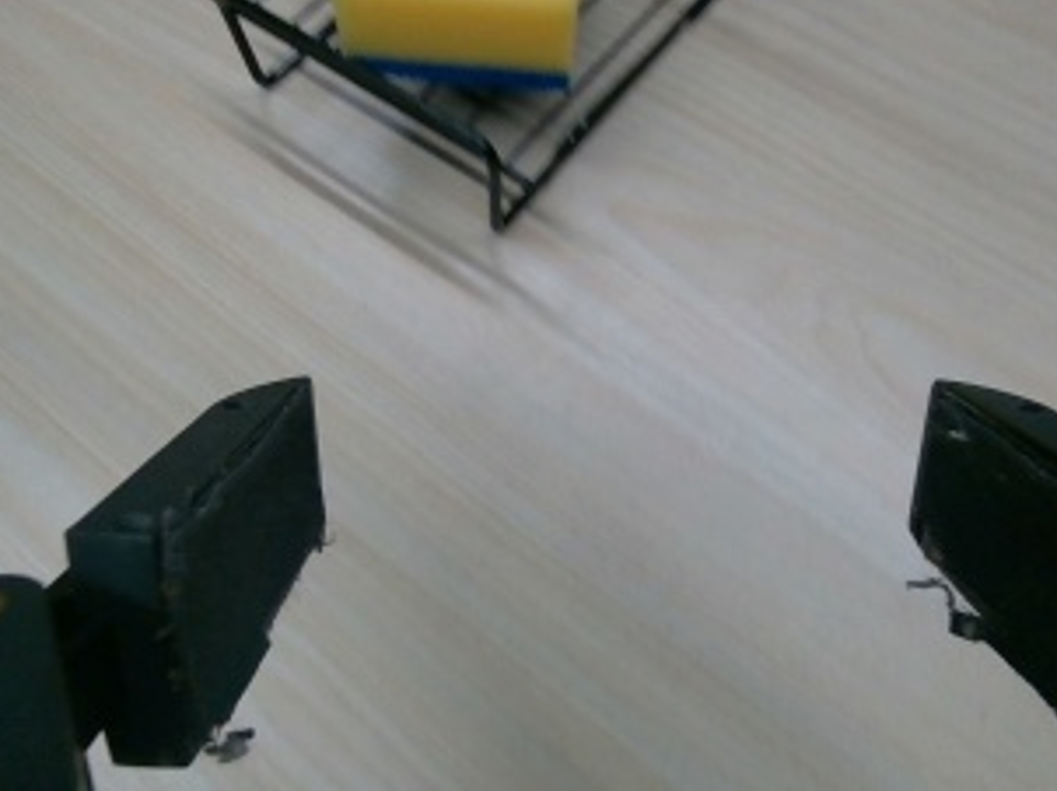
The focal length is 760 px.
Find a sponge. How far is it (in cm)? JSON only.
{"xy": [453, 15], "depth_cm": 20.9}
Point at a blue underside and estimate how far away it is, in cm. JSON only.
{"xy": [453, 75], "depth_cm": 23.0}
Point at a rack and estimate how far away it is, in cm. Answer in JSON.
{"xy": [628, 29], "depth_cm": 29.3}
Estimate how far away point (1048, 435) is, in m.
0.078
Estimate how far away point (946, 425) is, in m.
0.087
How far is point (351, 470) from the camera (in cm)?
22.0
